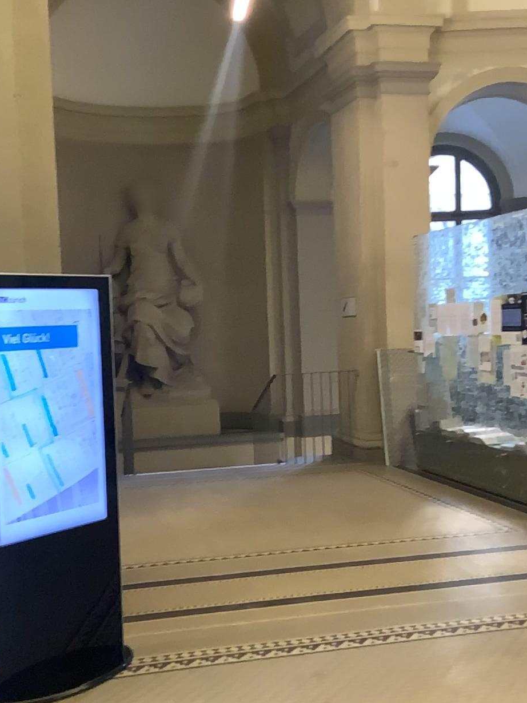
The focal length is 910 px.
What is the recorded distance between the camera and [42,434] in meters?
4.05

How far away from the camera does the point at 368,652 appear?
4.25m

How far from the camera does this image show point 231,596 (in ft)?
16.3

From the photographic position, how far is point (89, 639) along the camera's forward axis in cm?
410
